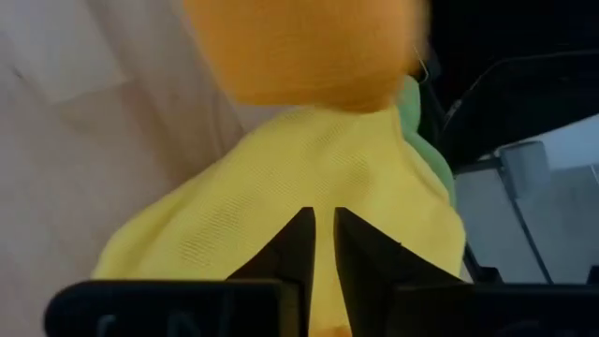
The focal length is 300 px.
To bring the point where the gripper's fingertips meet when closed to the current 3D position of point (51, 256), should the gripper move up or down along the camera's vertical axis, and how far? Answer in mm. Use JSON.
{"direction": "down", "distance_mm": 23}

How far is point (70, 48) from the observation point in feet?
0.557

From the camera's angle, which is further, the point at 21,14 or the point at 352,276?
the point at 21,14

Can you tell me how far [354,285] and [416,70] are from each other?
9.05 inches

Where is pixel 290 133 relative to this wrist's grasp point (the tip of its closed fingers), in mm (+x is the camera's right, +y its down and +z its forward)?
(-17, -41, 69)

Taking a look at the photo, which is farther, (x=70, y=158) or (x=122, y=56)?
(x=122, y=56)

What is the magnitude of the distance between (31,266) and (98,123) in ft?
0.258

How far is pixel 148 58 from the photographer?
19.1 centimetres

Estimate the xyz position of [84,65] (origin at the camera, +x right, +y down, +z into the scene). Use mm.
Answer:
(-124, -61, 172)

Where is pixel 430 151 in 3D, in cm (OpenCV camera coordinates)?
(11.4, -1.8, 26.7)

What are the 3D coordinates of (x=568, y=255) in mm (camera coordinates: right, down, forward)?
(2269, 715, 2550)

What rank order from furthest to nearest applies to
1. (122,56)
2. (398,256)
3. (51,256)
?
(122,56)
(51,256)
(398,256)

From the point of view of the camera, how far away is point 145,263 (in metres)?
0.148

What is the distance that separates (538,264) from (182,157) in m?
2.880

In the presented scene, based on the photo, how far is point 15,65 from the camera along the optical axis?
0.510 ft

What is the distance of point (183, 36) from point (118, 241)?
0.139 metres

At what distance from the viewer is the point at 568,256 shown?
2.546m

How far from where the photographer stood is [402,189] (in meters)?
0.215

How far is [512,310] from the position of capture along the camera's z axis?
3.6 centimetres

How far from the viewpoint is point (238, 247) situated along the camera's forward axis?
167mm

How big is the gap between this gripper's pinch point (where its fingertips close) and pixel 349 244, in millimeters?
27

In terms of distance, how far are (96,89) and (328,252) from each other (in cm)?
16.5

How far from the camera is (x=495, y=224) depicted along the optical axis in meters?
2.027

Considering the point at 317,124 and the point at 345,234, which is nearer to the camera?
the point at 345,234

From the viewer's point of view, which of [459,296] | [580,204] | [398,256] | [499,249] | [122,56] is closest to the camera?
[459,296]

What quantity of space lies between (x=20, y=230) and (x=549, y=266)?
3.097m

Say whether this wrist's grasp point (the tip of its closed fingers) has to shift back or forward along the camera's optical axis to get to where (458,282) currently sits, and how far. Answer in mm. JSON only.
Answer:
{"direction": "back", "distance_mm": 52}
